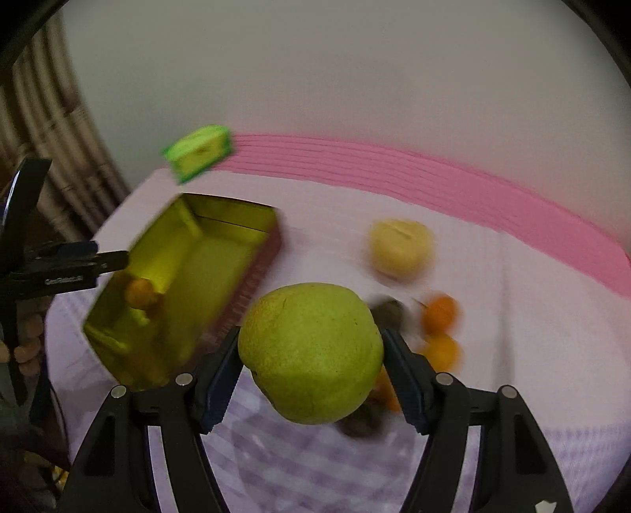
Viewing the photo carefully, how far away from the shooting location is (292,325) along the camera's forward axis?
0.09 metres

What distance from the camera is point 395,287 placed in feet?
0.78

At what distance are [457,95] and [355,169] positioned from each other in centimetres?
22.1

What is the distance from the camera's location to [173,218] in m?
0.30

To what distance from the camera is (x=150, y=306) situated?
24.0cm

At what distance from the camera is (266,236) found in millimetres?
226

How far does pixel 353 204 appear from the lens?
12.34 inches

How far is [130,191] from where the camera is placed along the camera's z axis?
927mm

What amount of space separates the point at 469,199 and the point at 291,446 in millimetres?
384

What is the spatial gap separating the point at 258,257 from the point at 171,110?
1.939 ft

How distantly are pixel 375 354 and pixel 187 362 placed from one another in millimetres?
143

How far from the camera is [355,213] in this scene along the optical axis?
0.30m

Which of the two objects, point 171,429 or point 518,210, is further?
point 518,210

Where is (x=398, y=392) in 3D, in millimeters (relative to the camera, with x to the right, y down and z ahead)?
(33, 50, 83)

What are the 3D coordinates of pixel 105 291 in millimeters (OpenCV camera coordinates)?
(-253, 30, 214)

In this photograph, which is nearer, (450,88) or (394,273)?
(394,273)

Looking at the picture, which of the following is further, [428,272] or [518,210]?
[518,210]

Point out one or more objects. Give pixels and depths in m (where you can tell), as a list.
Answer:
- desk (532, 276)
- apple (400, 249): 0.209 m
- pear (312, 351): 0.081 m
